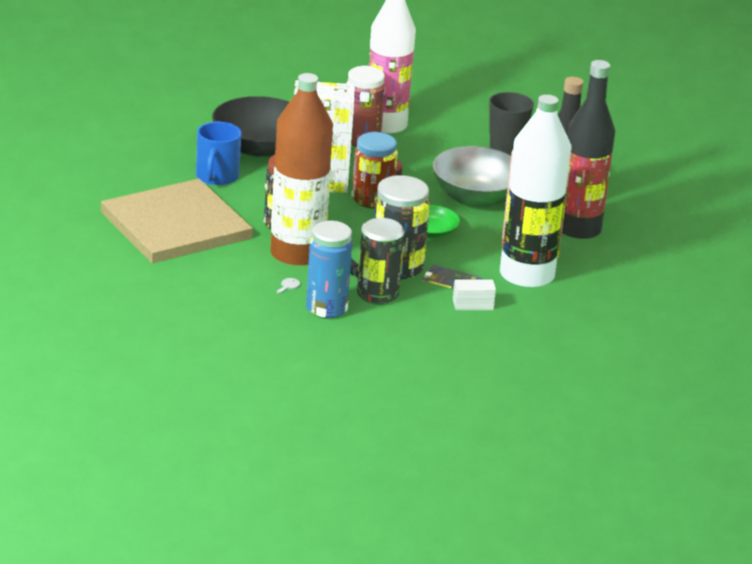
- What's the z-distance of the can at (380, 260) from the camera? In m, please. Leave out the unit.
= 3.59
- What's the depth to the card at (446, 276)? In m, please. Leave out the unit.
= 3.72
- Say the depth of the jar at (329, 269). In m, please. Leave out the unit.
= 3.54
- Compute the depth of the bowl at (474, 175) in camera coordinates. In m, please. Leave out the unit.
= 3.99
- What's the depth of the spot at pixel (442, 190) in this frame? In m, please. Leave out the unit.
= 3.96
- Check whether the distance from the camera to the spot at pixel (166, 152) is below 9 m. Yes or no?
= yes
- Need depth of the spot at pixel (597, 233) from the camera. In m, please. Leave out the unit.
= 3.86
